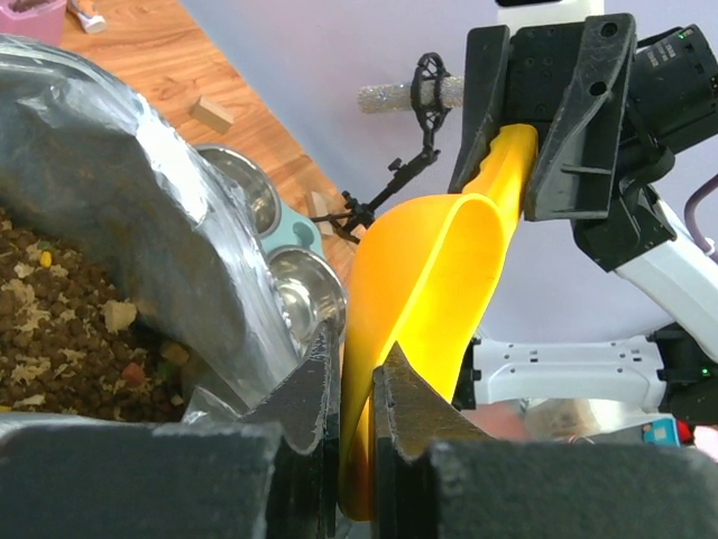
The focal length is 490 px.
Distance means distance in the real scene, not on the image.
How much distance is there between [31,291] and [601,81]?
320mm

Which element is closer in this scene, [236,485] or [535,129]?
[236,485]

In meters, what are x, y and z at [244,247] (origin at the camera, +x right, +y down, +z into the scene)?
(-0.055, -0.010, 0.232)

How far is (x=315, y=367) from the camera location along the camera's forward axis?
0.104 metres

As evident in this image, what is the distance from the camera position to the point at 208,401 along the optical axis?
255 millimetres

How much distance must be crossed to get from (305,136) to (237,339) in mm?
686

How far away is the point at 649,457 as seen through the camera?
0.112 ft

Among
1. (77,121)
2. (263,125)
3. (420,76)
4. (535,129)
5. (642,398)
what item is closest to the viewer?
(77,121)

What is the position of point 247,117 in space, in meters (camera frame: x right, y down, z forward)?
(-0.170, -0.231, 0.738)

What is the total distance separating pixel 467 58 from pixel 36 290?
0.901 feet

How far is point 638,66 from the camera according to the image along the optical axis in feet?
0.996

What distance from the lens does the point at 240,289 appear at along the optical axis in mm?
224

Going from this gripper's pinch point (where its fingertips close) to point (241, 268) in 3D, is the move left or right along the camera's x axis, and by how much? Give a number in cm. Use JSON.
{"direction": "left", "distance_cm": 5.5}

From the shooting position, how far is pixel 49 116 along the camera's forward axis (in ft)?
0.730

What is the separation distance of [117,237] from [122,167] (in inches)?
3.09

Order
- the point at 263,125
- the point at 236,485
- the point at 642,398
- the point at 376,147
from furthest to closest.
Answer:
the point at 376,147
the point at 263,125
the point at 642,398
the point at 236,485

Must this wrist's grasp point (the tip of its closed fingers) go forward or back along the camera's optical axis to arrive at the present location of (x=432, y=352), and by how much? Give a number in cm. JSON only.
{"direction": "forward", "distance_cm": 2.3}

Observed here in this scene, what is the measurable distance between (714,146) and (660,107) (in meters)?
0.445

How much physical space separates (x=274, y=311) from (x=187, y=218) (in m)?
0.061

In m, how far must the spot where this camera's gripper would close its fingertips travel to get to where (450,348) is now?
0.043

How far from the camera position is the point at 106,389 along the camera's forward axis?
0.922 ft

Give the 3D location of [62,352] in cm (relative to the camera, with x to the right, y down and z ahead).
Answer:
(-16.6, 4.6, 26.9)

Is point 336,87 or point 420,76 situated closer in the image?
point 420,76

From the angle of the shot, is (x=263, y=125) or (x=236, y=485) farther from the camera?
(x=263, y=125)

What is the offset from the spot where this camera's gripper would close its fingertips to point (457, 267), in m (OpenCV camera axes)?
(0.037, -0.020, 0.033)

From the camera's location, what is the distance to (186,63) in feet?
2.297

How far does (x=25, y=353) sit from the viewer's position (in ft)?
0.843
